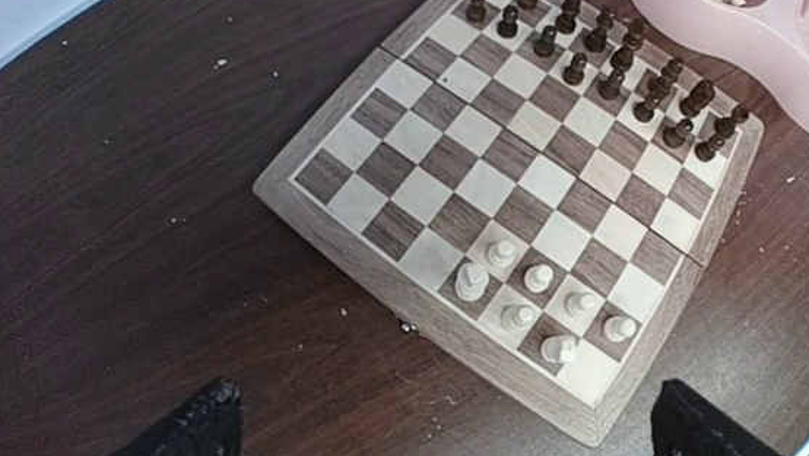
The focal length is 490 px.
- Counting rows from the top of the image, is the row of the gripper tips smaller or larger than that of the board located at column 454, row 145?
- Larger
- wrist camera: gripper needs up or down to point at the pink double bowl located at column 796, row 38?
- Up
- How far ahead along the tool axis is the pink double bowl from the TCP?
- About 0.307 metres
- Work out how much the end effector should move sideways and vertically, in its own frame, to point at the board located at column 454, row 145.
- Right 0.003 metres and down 0.043 metres
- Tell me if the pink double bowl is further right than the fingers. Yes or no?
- Yes
